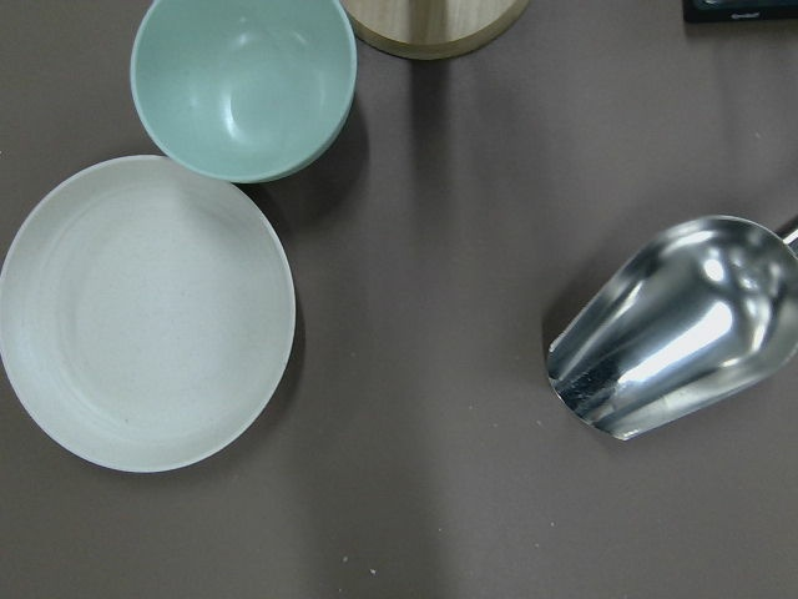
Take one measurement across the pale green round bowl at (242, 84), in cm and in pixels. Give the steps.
Physical size: about 13.1 cm
Edge pixels: (132, 91), (353, 91)
Size in the image = 353 - 132 = 221 px
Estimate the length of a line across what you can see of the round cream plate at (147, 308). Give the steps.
Physical size: about 20.1 cm
Edge pixels: (147, 156), (147, 471)
Size in the image = 471 - 156 = 315 px
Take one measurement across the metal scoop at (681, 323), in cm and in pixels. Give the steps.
Physical size: about 9.8 cm
Edge pixels: (645, 245), (718, 400)
Size in the image = sqrt((718 - 645)^2 + (400 - 245)^2) = 171 px
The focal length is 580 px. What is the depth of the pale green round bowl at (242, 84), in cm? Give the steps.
Depth = focal length * physical size / size in the image = 580 * 13.1 / 221 = 34.4 cm
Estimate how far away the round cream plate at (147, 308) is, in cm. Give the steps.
Depth = focal length * physical size / size in the image = 580 * 20.1 / 315 = 37.0 cm
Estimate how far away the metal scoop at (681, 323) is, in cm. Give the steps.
Depth = focal length * physical size / size in the image = 580 * 9.8 / 171 = 33.2 cm
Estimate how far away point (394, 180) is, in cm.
37.8
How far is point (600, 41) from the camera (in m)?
0.37
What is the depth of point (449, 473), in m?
0.37
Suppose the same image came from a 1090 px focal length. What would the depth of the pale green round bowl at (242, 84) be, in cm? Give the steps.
Depth = focal length * physical size / size in the image = 1090 * 13.1 / 221 = 64.6 cm
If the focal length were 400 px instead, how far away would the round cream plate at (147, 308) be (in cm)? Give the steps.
Depth = focal length * physical size / size in the image = 400 * 20.1 / 315 = 25.5 cm
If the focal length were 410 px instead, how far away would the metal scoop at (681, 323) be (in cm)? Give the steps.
Depth = focal length * physical size / size in the image = 410 * 9.8 / 171 = 23.5 cm
